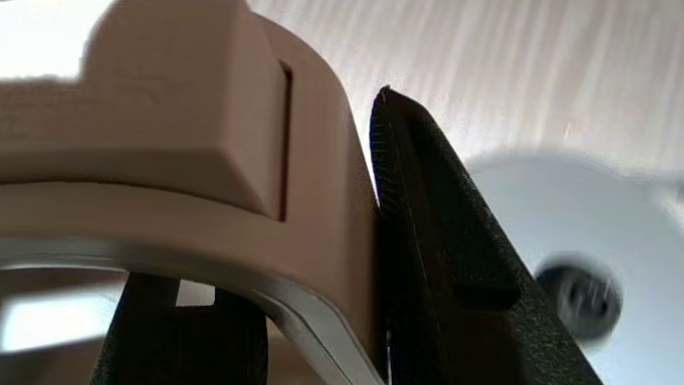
Prompt: Distance from camera to the surface at x=575, y=31: does it exceed 10 inches? Write 1 for yes and 0 for no.
Response: 1

Prompt: depth of the surface at x=351, y=64
(Unit: inches)
Response: The image puts the surface at x=351, y=64 at a depth of 12.7 inches.

Prompt: What depth would a depth sensor at the camera report for the surface at x=89, y=214 in inches?
Response: The surface at x=89, y=214 lies at roughly 2.6 inches from the camera.

Prompt: What's the distance between the surface at x=124, y=128 and the surface at x=468, y=283 in inches?
Response: Measured point to point, the surface at x=124, y=128 and the surface at x=468, y=283 are 1.8 inches apart.

Prompt: Quick one: depth of the surface at x=124, y=128 in inches?
Response: From the lens, the surface at x=124, y=128 is about 2.6 inches away.

Prompt: Estimate how far the surface at x=575, y=31 lies from the surface at x=154, y=348 in the physical scene. (Unit: inches)
Response: Straight-line distance, the surface at x=154, y=348 to the surface at x=575, y=31: 12.8 inches.

Prompt: I want to know how far the surface at x=154, y=348 is from the camera. (Unit: inches)
Response: The camera sees the surface at x=154, y=348 at a depth of 3.1 inches.

